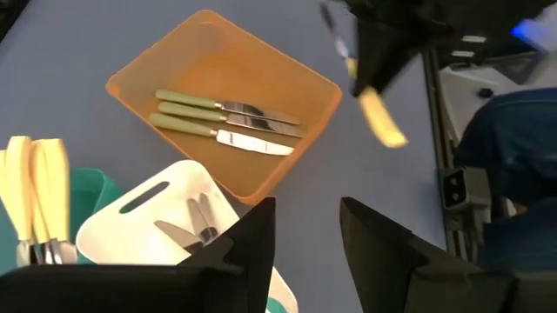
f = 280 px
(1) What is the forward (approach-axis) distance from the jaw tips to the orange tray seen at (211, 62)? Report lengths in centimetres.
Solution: Looks like 38.3 centimetres.
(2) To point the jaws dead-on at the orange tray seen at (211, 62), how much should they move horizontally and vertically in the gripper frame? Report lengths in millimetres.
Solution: You'd move 123 millimetres left and 48 millimetres up.
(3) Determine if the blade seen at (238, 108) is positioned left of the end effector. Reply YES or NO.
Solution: YES
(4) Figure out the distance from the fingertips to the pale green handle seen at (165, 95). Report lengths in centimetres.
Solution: I estimate 37.1 centimetres.
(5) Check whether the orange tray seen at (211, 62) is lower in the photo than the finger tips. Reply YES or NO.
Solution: NO.
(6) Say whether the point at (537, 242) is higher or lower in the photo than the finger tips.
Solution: The point at (537, 242) is lower in the photo.
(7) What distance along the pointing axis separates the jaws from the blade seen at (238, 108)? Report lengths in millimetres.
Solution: Something like 316 millimetres.
